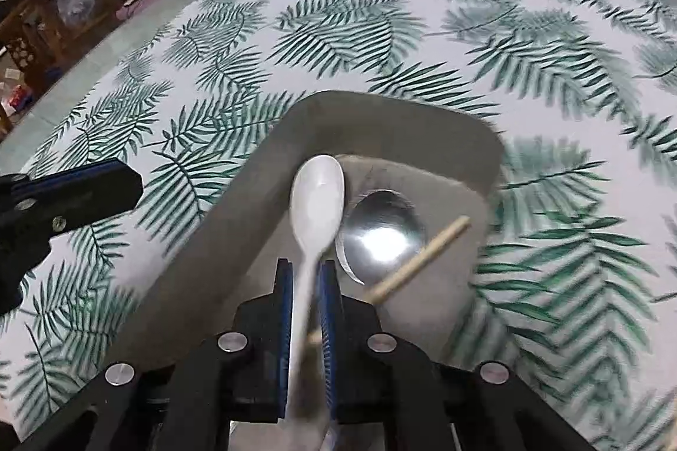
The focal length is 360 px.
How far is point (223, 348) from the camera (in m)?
0.076
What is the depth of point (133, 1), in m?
1.301
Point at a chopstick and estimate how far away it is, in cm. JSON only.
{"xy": [425, 257], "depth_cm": 17.4}
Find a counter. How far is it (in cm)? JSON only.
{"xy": [366, 33], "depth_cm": 34.6}
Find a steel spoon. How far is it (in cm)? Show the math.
Position in the image: (384, 234)
Endpoints: (353, 206), (399, 267)
Apparent size = sqrt((399 - 353)**2 + (267 - 206)**2) = 76 px
Real size ~ 4.0 cm
Distance from the camera = focal length * real size / apparent size = 360 * 4.0 / 76 = 18.9 cm
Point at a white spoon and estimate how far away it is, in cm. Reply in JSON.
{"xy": [317, 198], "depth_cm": 20.3}
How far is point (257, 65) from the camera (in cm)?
36.7
